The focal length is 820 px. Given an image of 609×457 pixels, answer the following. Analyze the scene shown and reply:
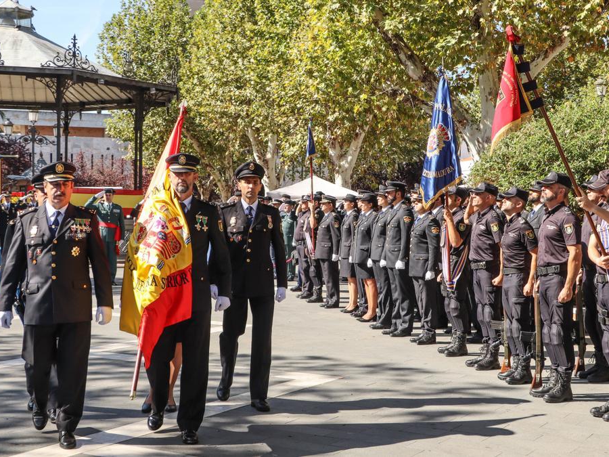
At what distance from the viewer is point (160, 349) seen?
250 inches

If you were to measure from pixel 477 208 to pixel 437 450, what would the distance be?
14.1 feet

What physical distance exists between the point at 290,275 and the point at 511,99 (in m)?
14.8

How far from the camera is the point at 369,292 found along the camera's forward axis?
13.5m

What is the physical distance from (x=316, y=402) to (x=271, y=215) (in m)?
1.76

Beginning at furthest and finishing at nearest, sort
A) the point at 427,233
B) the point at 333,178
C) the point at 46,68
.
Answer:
the point at 333,178
the point at 46,68
the point at 427,233

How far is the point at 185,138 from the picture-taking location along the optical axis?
143ft

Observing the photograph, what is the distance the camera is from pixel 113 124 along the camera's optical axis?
146 ft

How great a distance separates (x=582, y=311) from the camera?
849 centimetres

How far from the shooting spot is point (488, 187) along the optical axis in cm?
940

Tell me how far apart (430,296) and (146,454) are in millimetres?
6065

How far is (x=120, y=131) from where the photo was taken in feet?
145

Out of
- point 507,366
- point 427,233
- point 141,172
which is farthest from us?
point 141,172

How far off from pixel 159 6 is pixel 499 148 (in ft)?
107

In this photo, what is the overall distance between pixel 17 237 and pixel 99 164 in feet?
210

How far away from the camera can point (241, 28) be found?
118 ft

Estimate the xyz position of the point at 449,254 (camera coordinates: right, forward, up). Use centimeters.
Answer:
(184, 1028, -34)

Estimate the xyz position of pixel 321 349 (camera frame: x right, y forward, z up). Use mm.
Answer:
(222, 10424, -1540)

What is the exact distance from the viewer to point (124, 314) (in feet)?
21.1

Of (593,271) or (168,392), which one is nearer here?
(168,392)

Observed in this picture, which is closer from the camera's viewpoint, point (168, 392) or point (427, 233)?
point (168, 392)

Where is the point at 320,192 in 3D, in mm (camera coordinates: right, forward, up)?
(374, 19083, 839)
